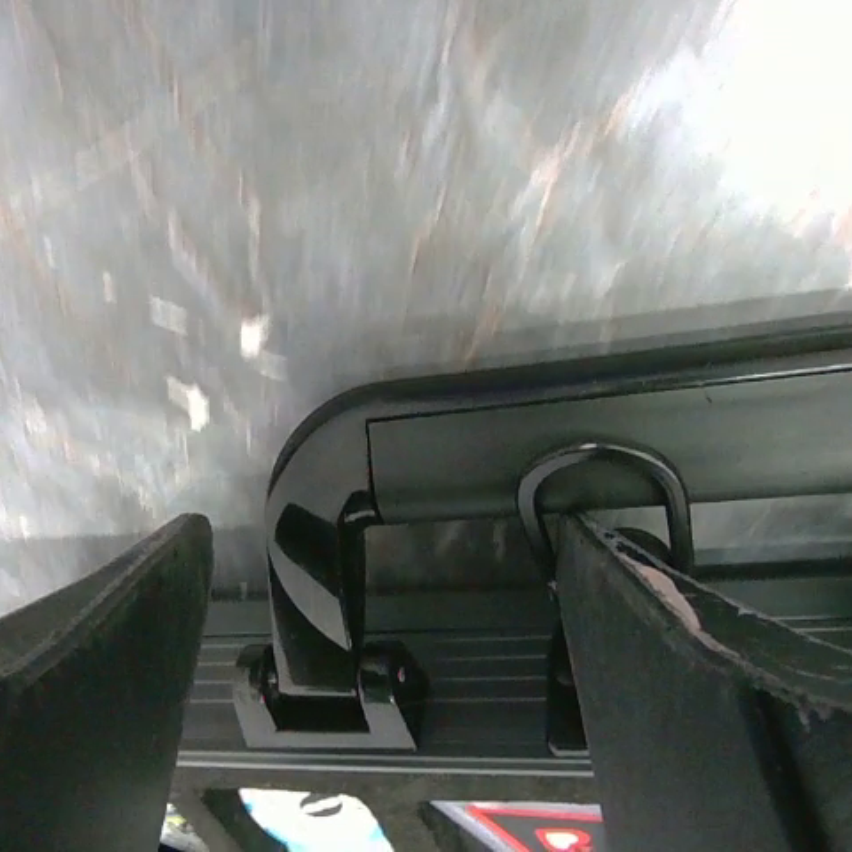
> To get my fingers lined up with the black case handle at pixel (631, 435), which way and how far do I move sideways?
right 4.3 centimetres
